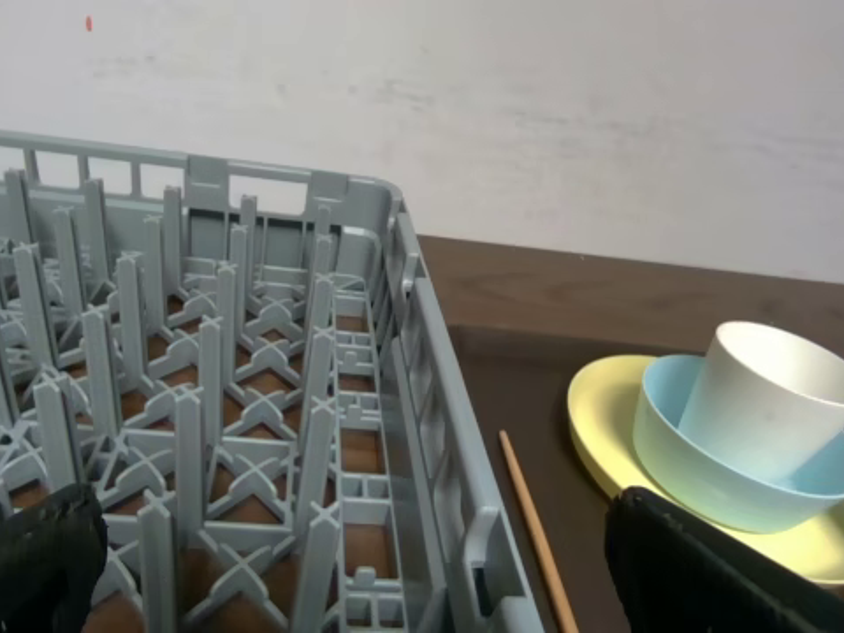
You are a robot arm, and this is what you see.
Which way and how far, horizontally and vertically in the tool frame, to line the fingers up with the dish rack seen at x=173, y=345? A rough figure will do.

11 centimeters to the left; 10 centimeters down

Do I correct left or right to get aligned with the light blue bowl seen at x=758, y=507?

Right

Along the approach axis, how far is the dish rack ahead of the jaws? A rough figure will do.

Approx. 24 centimeters

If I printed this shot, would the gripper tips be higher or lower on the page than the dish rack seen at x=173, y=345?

Lower

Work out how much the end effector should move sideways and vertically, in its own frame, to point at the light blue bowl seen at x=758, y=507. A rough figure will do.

21 centimeters to the right; 15 centimeters down

